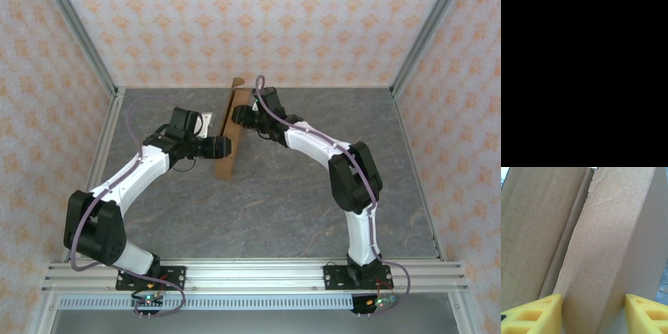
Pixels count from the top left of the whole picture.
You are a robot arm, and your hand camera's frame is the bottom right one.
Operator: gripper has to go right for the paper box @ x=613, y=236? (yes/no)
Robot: yes
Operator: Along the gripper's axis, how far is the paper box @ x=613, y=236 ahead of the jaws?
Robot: ~0.012 meters
